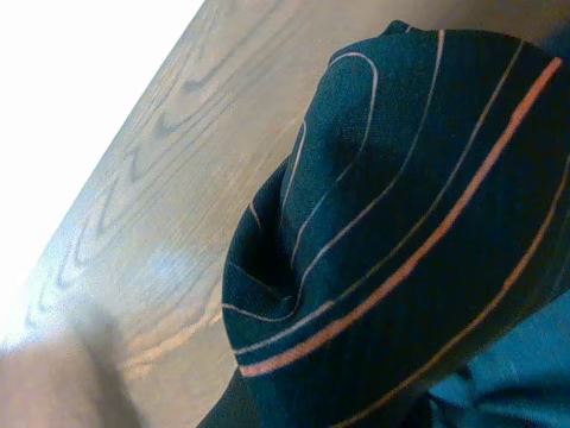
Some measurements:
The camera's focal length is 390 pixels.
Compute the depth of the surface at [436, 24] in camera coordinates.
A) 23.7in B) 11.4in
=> B) 11.4in
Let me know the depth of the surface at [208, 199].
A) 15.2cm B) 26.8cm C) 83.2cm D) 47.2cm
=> D) 47.2cm
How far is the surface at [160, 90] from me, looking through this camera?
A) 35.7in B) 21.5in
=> B) 21.5in
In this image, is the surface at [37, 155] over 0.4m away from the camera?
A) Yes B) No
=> A) Yes
